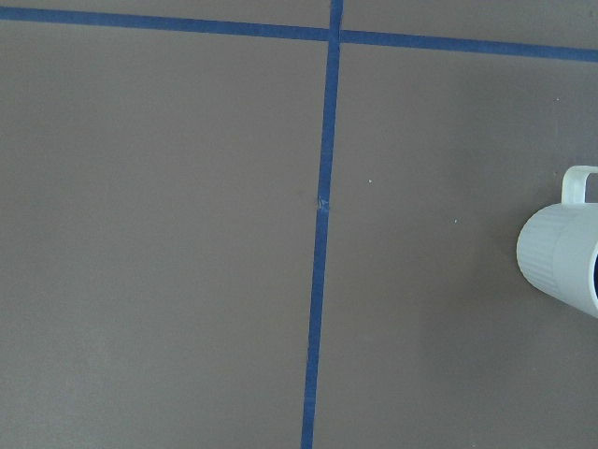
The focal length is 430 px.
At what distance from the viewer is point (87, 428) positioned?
0.365m

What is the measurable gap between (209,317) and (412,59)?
0.264 m

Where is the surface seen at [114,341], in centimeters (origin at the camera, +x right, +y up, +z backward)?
(-15.3, -9.5, -35.9)

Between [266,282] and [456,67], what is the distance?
23.0cm

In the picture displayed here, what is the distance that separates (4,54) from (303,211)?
0.265 meters

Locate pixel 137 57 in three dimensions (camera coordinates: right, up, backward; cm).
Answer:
(-12.7, 13.3, -34.0)

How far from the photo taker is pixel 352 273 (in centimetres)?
35.8

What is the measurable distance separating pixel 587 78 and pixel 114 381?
459 millimetres

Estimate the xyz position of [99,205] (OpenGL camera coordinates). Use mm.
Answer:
(-161, 17, -349)

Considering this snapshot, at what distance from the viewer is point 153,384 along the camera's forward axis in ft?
1.189

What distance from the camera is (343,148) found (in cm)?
34.9

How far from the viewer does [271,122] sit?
346mm

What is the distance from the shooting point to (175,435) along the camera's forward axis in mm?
366

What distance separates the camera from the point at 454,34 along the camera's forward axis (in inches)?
13.51

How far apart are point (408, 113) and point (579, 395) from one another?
0.281m

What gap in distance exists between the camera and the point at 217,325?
35.9 centimetres

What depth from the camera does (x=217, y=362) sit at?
36.2 cm

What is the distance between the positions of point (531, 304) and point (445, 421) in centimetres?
12.3
